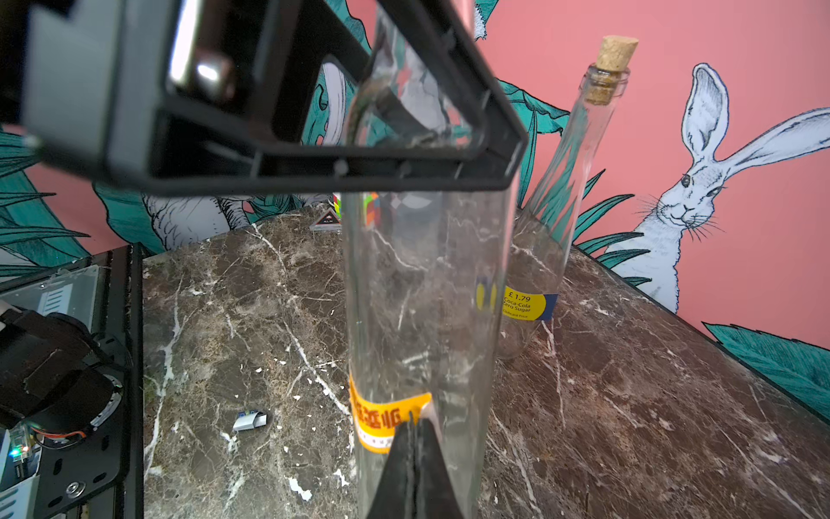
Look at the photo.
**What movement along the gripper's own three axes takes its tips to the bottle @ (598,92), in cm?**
12.9 cm to the right / 9.9 cm up / 17.1 cm forward.

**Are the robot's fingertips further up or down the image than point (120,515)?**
Up.

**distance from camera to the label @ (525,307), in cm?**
Approximately 32.2 cm.

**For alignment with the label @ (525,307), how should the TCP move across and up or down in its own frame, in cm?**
12.5 cm to the right / 9.3 cm down.

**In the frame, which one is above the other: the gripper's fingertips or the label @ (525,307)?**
The label @ (525,307).

